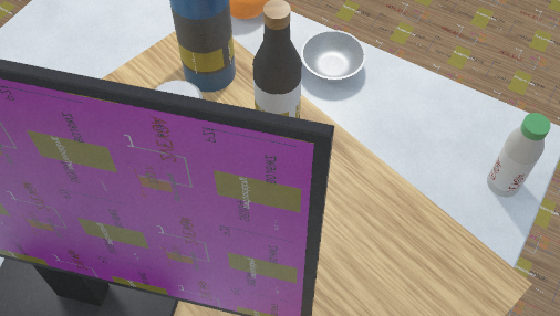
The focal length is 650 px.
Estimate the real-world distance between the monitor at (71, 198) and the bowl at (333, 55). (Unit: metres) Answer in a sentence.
I'd say 0.565 m.
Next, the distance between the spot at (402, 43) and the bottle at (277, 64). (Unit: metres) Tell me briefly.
Best guess: 1.116 m.
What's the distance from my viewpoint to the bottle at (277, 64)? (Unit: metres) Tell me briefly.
0.752 m from the camera.
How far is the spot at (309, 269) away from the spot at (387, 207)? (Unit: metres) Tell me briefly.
Approximately 0.368 m.
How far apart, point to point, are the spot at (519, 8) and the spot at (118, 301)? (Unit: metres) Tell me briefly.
Approximately 1.533 m.
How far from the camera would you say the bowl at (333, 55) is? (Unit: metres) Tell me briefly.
0.965 m from the camera.
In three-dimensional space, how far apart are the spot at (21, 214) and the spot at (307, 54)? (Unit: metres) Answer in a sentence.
They're about 0.521 m apart.
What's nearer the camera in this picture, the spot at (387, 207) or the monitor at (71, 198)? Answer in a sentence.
That's the monitor at (71, 198).
